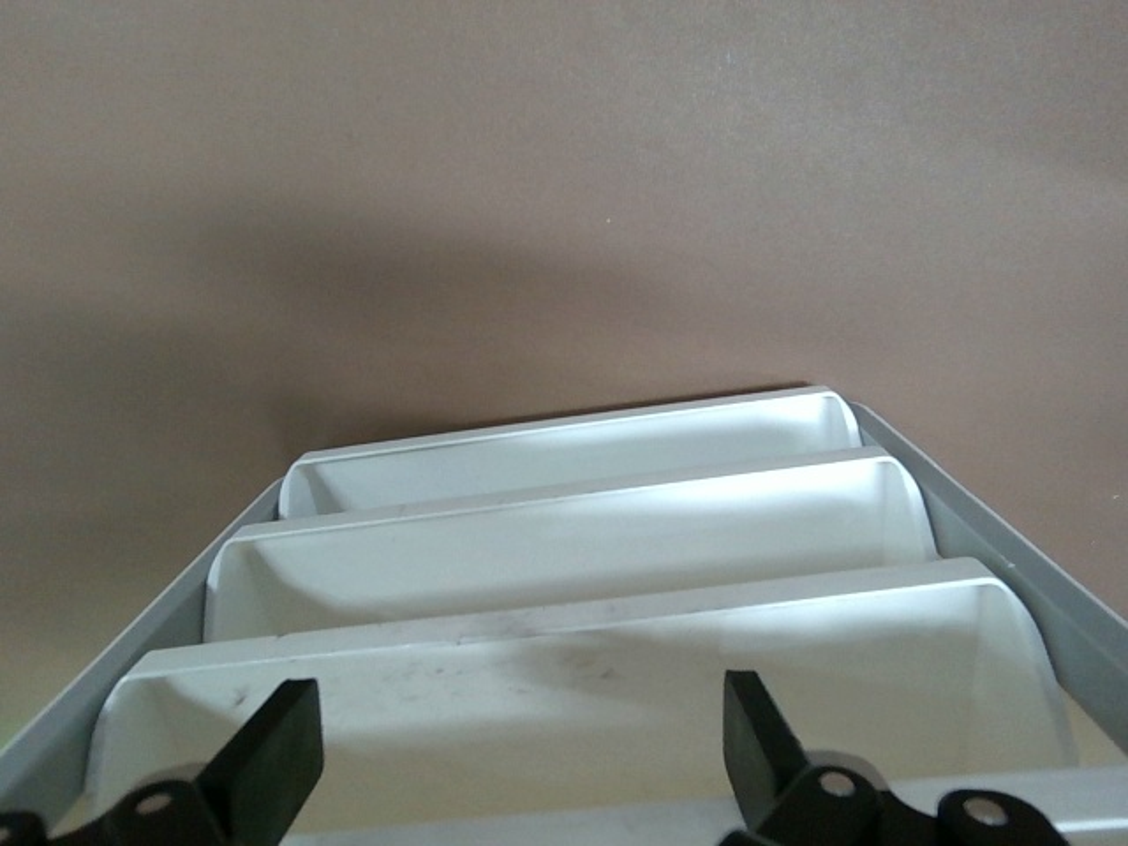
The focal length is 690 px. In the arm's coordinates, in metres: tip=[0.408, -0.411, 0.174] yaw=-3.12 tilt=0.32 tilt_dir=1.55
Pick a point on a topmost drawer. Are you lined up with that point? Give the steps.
Topmost drawer: at (593, 448)
Where the gripper would land: (533, 614)
Error right in the picture ~ 0.020 m
Error up in the picture ~ -0.009 m, after correcting for the viewing angle (in raw pixels, the point is above the landing spot)
Picture right, in the arm's axes = (cos(yaw), sin(yaw)) = (cos(-3.12), sin(-3.12)) = (-1.000, -0.022)
Picture up, in the arm's axes = (-sin(yaw), cos(yaw)) = (0.022, -1.000)
Move = error right * picture right + error up * picture up = 0.020 * (-1.000, -0.022) + (-0.009) * (0.022, -1.000) = (-0.020, 0.009) m
Target = tip + move = (0.408, -0.411) + (-0.020, 0.009) = (0.388, -0.402) m
Length of the move = sqrt((-0.020)**2 + 0.009**2) = 0.022 m
Lined up (within 0.02 m)? 0.022 >= 0.02, so no
